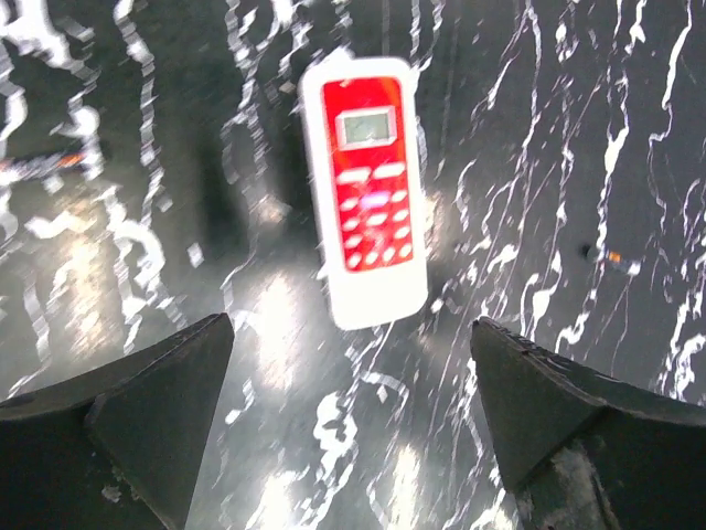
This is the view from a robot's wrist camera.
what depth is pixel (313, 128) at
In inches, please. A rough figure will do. 8 in
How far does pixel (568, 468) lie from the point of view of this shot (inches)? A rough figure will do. 3 in
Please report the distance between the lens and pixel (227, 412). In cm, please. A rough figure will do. 24 cm
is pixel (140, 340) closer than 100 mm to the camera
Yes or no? No
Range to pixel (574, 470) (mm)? 79 mm
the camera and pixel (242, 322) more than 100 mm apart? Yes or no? Yes
